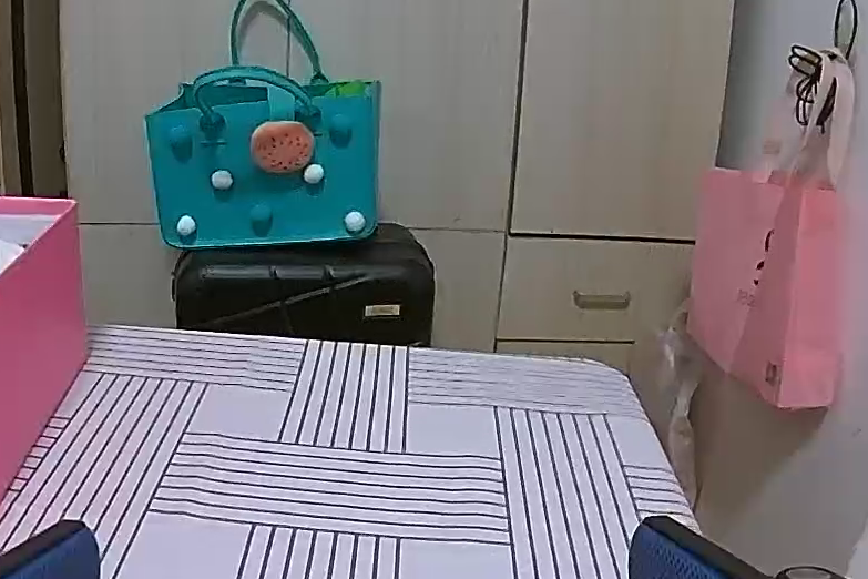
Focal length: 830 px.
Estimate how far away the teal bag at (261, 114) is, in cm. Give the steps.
True span ~ 30.4 cm
Edge pixels: (146, 117), (378, 112)
Apparent span = sqrt((378 - 146)**2 + (117 - 112)**2) = 232 px
Depth = focal length * true span / apparent span = 830 * 30.4 / 232 = 108.8 cm
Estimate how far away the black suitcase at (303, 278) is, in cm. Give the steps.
True span ~ 35.1 cm
Edge pixels: (173, 271), (433, 286)
Apparent span = sqrt((433 - 173)**2 + (286 - 271)**2) = 260 px
Depth = focal length * true span / apparent span = 830 * 35.1 / 260 = 112.0 cm
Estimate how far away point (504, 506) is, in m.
0.42
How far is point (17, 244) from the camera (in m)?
0.49
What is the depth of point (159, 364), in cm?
54.5
